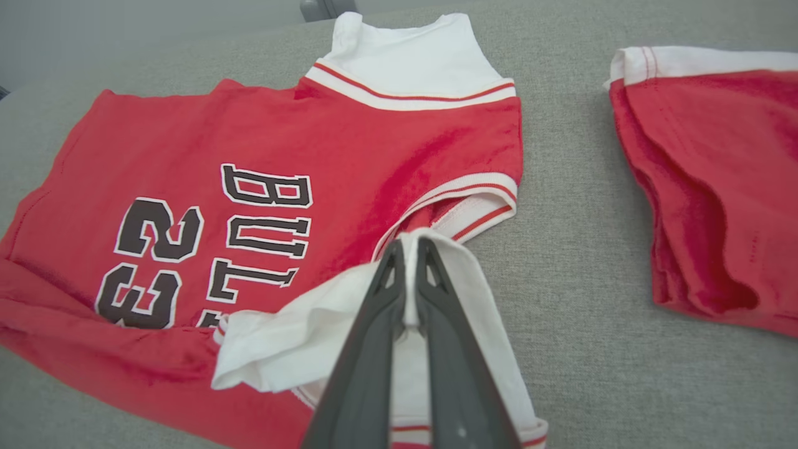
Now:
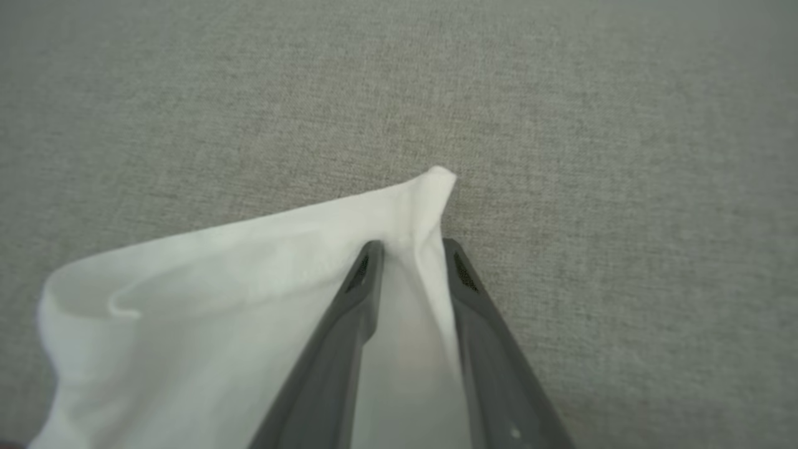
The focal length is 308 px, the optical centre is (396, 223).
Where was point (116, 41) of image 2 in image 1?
[274, 37]
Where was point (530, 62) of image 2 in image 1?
[443, 14]
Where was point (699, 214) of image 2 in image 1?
[509, 40]
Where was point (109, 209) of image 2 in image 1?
[283, 78]
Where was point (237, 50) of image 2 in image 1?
[326, 31]
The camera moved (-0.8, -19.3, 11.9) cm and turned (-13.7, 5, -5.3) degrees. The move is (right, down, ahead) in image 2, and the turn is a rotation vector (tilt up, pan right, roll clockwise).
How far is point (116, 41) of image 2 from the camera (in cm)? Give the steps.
In image 1: (274, 37)
Lens distortion: too large to triangulate
Depth ≈ 12.6 cm
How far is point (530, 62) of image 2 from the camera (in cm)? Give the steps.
In image 1: (443, 14)
Lens distortion: small
With the camera's turn undone = (443, 14) rotated by (13.7, -5, 5.3) degrees = (450, -107)
Disparity in y = -107 - 62 = -169 px
Pixels from centre = -107 - 223 = -330 px
Depth = (focal length · move down - pixels from centre · move ahead) / disparity = (308 · (-19.3) - (-330) · 11.9) / (-169) = (-5944.4 - (-3927)) / (-169) = -2017.4 / (-169) = 11.9 cm
